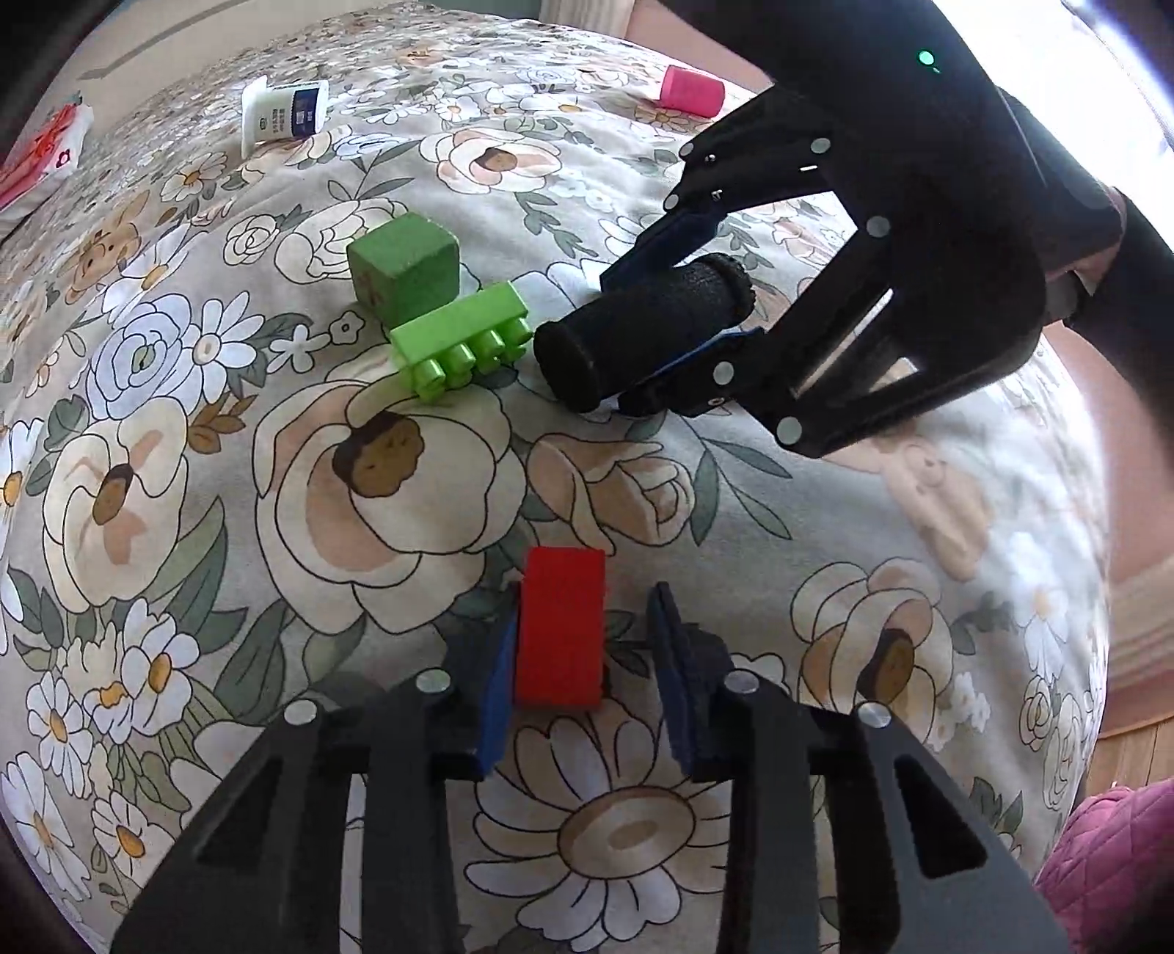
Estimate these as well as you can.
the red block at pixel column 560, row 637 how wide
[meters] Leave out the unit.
0.019
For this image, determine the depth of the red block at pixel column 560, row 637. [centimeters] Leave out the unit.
9.8
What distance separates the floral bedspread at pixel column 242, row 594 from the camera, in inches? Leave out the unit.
3.7
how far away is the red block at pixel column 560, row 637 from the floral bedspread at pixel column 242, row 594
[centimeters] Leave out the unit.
9.0
